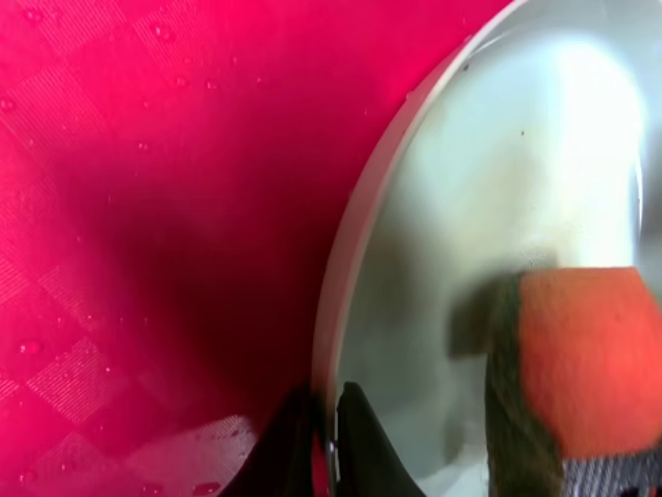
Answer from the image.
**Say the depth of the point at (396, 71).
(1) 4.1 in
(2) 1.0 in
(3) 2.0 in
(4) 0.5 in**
1

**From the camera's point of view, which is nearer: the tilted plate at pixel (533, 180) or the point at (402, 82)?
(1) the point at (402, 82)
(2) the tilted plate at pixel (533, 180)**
1

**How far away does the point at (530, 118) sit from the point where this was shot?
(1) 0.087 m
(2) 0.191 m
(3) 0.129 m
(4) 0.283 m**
3

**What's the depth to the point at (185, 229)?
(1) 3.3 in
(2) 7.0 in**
1

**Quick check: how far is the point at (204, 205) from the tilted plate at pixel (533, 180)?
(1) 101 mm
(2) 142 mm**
1

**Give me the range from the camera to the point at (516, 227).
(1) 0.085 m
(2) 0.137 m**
2

